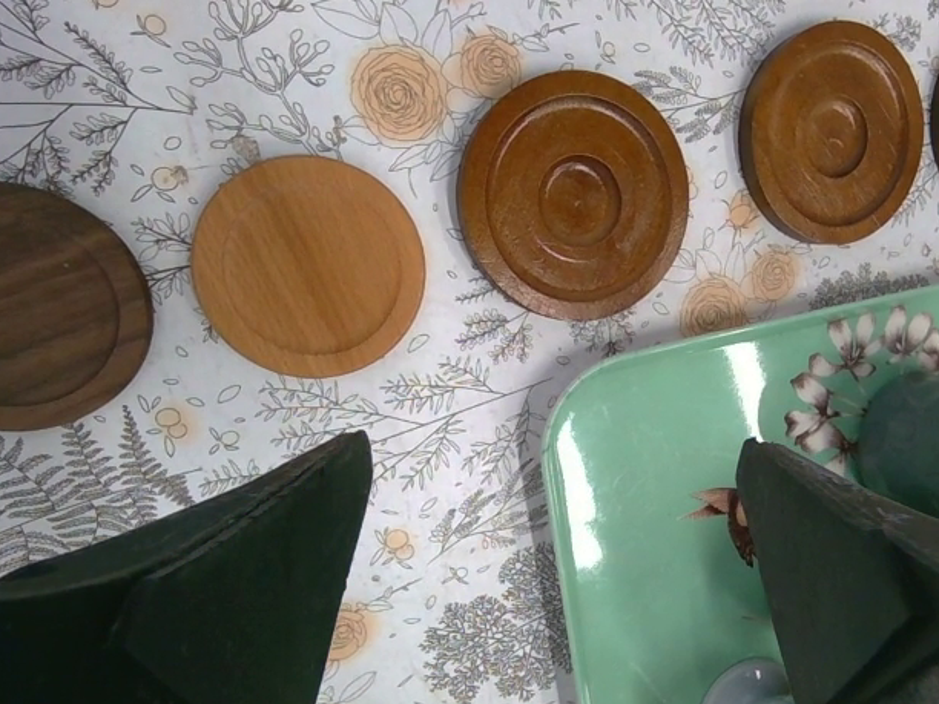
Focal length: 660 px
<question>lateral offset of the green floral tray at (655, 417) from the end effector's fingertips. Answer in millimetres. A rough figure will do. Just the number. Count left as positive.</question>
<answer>-48</answer>
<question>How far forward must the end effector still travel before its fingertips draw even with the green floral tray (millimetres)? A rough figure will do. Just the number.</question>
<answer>118</answer>
